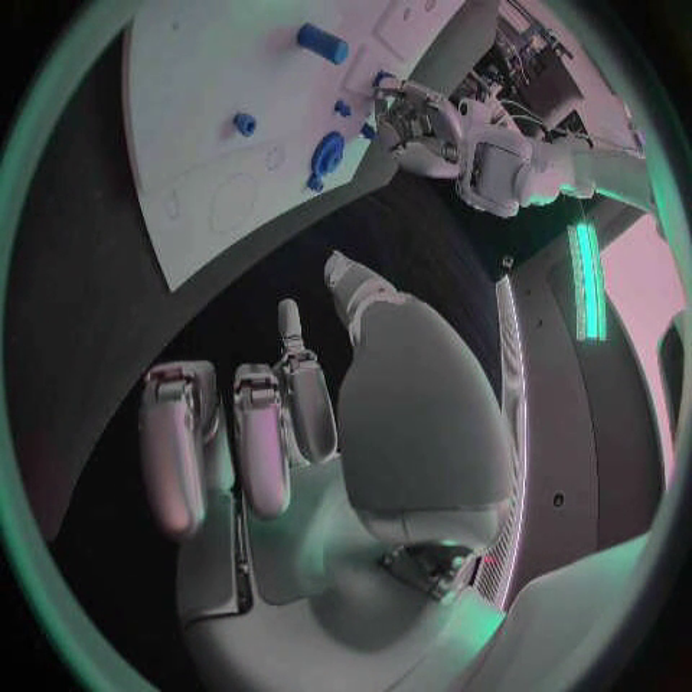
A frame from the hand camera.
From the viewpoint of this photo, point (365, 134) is 25.0 cm away.
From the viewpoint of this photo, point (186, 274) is 16.9 cm away.
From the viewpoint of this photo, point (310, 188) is 26.4 cm away.
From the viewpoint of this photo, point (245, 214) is 19.6 cm away.
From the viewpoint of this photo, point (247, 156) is 13.6 cm away.
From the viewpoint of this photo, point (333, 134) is 20.4 cm away.
